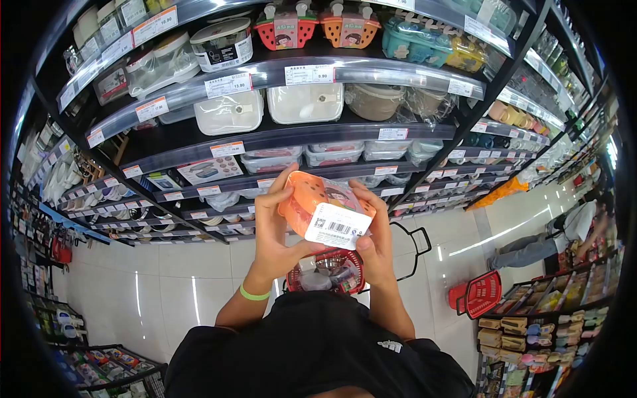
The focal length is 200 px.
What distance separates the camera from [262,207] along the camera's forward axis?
0.247 m

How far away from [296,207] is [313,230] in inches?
1.44

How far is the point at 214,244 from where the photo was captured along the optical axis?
1.410m

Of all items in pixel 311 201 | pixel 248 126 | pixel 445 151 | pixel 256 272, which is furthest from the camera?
pixel 445 151

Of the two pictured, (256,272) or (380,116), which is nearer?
(256,272)

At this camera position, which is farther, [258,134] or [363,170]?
[363,170]

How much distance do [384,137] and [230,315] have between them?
1.928ft

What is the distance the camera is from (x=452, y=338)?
1206 mm

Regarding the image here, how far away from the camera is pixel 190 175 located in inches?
24.05

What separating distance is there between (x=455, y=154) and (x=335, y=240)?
2.472 feet

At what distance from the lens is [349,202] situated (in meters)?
0.241

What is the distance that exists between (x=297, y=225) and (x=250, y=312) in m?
0.230

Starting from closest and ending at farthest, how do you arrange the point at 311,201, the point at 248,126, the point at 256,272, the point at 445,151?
the point at 311,201 → the point at 256,272 → the point at 248,126 → the point at 445,151

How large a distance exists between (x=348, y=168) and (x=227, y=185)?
1.508ft

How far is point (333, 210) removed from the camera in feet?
0.726

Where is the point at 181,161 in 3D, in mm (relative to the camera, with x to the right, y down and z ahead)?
(-441, -101, 531)

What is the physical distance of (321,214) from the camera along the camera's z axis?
0.220 metres

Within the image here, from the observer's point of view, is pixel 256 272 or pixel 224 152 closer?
pixel 256 272

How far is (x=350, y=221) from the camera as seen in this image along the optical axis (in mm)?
229

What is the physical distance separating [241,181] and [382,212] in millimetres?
581

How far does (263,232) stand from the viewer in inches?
9.87

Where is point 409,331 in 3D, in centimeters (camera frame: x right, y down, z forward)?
(18.8, 29.3, 32.7)

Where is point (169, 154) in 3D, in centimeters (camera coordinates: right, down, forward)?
(-48.5, -12.4, 51.3)
